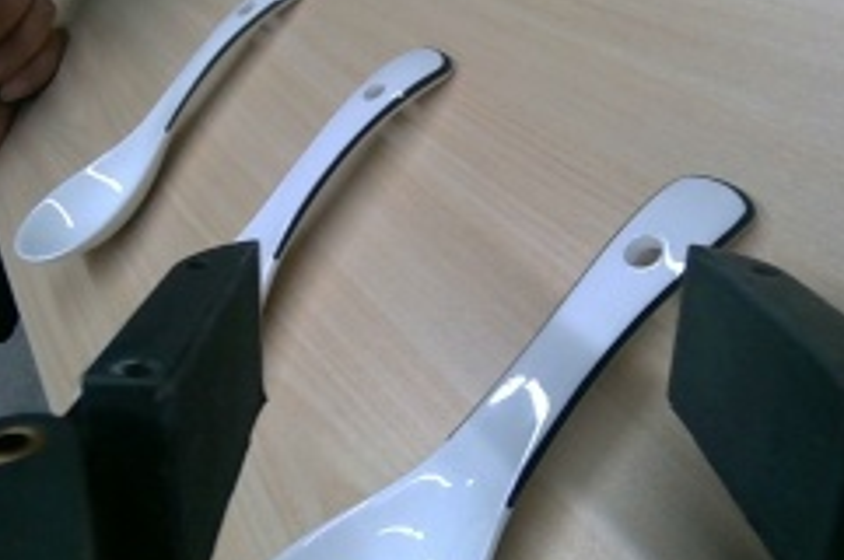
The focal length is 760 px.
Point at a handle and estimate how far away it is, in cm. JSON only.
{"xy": [698, 211], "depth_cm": 13.5}
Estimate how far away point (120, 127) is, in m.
0.308
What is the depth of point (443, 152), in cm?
18.9
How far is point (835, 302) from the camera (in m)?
0.120
